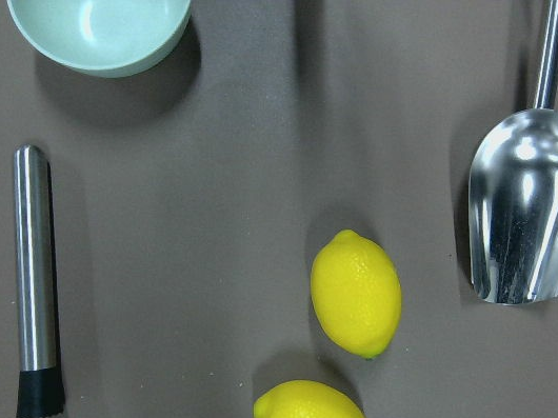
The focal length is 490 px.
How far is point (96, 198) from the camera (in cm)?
39.0
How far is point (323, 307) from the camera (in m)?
0.340
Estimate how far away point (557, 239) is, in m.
0.369
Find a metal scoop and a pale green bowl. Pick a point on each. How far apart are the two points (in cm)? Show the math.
Metal scoop: pixel (534, 181), depth ≈ 37.0 cm
Pale green bowl: pixel (97, 37), depth ≈ 39.3 cm
Gap in the image plane ≈ 36.2 cm
Depth gap = 39.3 - 37.0 = 2.3 cm
Straight-line distance = √(gap in the image plane² + depth gap²) = √(36.2² + 2.3²) = 36.3 cm
